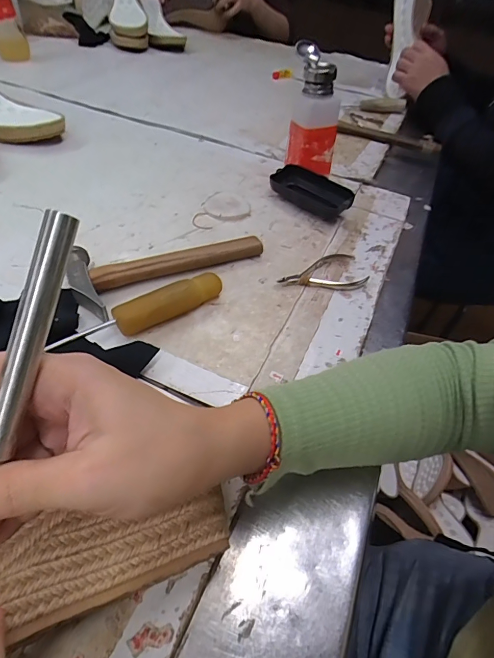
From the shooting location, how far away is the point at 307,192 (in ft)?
1.67

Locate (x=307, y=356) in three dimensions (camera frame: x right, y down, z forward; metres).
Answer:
(0.054, 0.024, 0.337)

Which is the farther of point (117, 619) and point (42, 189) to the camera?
point (42, 189)

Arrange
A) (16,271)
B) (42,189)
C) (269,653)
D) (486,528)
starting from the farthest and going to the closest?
(486,528)
(42,189)
(16,271)
(269,653)

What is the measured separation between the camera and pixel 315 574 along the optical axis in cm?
24.0

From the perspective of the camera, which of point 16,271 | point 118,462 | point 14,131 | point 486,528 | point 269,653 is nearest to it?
point 118,462

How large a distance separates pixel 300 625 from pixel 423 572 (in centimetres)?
23.1

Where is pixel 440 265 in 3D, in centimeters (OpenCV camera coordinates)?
(44.4, -14.6, 87.0)

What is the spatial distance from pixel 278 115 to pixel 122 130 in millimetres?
275

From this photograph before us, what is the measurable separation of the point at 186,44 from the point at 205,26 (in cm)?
16.8

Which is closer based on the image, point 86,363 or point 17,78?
point 86,363

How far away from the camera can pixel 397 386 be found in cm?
24.2

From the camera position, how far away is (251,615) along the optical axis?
0.22 meters

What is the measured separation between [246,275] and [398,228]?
22.8cm

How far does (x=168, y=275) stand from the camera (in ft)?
1.26

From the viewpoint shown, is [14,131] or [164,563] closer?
[164,563]

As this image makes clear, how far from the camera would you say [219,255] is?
0.40 meters

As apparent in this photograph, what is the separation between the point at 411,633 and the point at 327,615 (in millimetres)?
192

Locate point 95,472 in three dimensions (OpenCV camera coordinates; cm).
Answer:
(-5.7, 5.4, 14.4)

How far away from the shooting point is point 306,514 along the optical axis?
0.26 metres

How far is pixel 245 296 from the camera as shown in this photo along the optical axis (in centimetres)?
38.2

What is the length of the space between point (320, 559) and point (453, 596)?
0.621 ft

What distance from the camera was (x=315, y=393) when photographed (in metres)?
0.22
